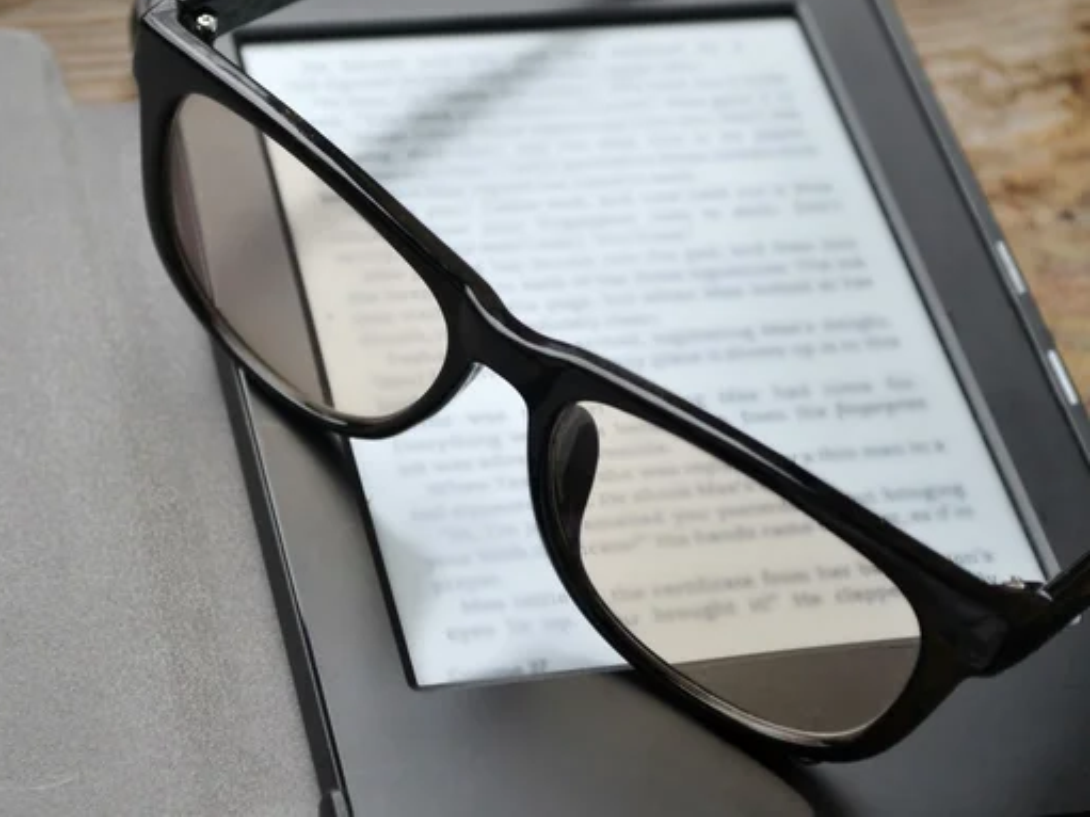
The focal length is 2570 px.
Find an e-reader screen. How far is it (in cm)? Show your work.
Position in the image: (645, 280)
Opposite edges: (344, 37), (901, 626)
Apparent size = √((901 − 344)² + (626 − 37)²) = 811 px
True size ≈ 12.4 cm
Depth = focal length × true size / apparent size = 2570 × 12.4 / 811 = 39.3 cm
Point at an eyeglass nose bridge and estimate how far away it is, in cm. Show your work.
Position in the image: (504, 348)
Opposite edges: (459, 303), (551, 393)
Apparent size = √((551 − 459)² + (393 − 303)²) = 129 px
True size ≈ 1.7 cm
Depth = focal length × true size / apparent size = 2570 × 1.7 / 129 = 33.9 cm
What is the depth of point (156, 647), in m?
0.344
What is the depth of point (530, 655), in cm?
35.3
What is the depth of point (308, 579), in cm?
35.1
